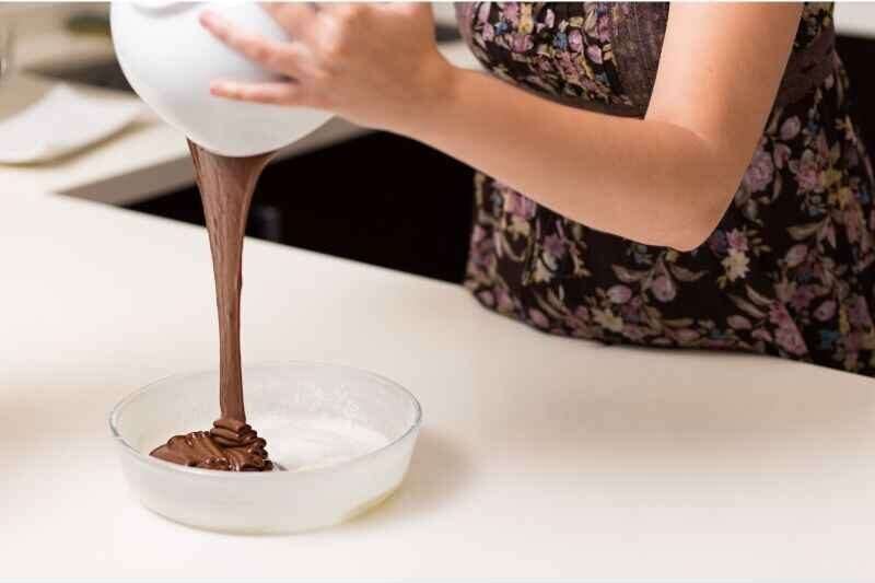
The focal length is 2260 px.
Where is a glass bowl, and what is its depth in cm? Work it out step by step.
Pixel: (300, 432)
Endpoints: (120, 456), (416, 439)
Span in the image = √((416 − 120)² + (456 − 439)²) = 296 px
True span ≈ 21.0 cm
Distance from the camera = focal length × true span ÷ span in the image = 2260 × 21.0 ÷ 296 = 160.3 cm
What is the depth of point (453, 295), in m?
1.978
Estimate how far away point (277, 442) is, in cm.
163.5
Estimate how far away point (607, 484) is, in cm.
160.3
